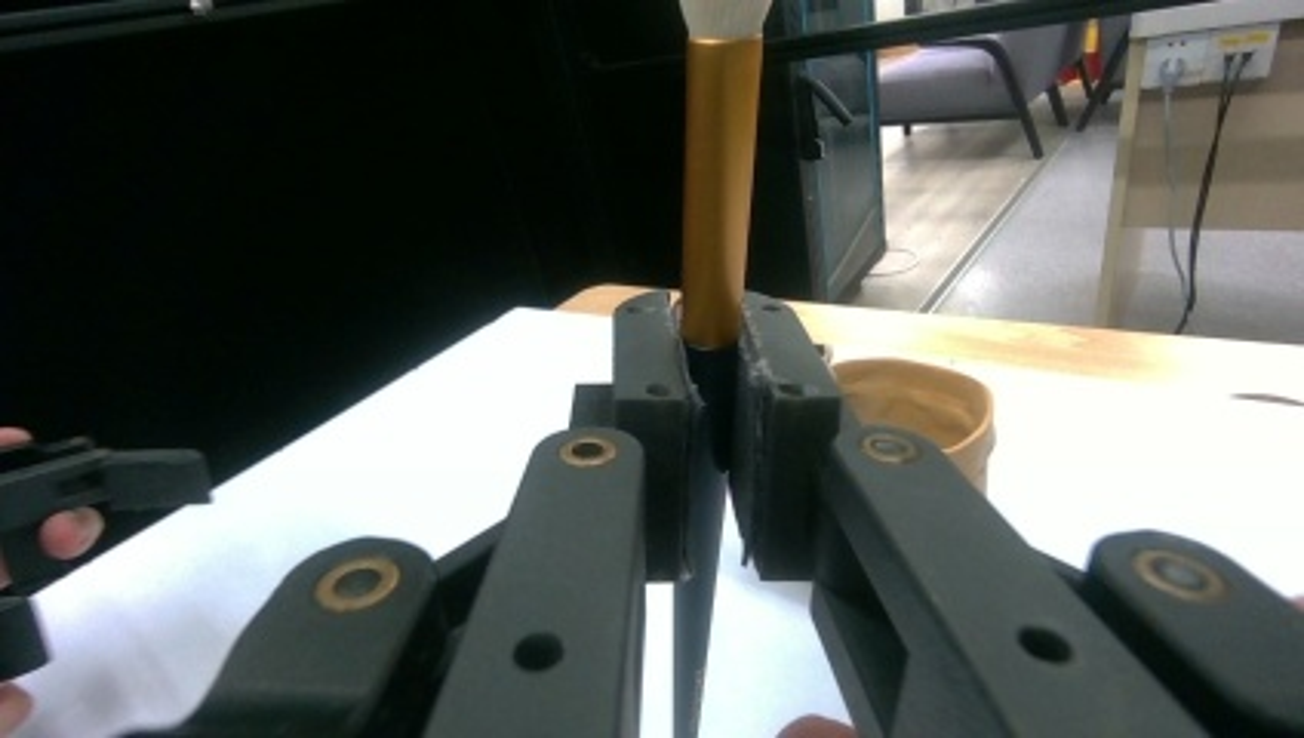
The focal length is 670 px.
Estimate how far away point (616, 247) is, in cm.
160.8
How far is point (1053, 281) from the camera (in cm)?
186.7
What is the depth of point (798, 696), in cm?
24.4
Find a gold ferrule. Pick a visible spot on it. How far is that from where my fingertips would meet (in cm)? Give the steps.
Where the fingertips would meet: pixel (704, 407), depth ≈ 11.2 cm
Gold ferrule: pixel (721, 59), depth ≈ 8.5 cm
Ahead = object depth - fingertip depth = 8.5 - 11.2 = -2.7 cm
Right of the fingertips ≈ 0.0 cm
Down from the fingertips ≈ -4.6 cm
Distance = √(ahead² + right² + down²) = √((-2.7)² + 0.0² + (-4.6)²) = 5.3 cm
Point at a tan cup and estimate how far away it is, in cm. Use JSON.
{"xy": [911, 395], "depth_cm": 28.4}
